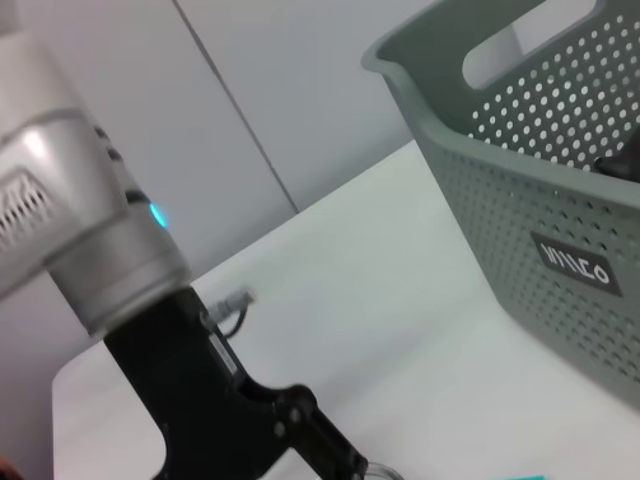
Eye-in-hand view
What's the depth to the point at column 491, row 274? 46.7 centimetres
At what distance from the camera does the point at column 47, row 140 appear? 31.9 centimetres
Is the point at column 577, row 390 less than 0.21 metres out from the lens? nope
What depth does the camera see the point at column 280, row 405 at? 35.7 centimetres
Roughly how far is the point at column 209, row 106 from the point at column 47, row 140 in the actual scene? 49.5 centimetres
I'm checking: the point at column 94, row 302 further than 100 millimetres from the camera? yep
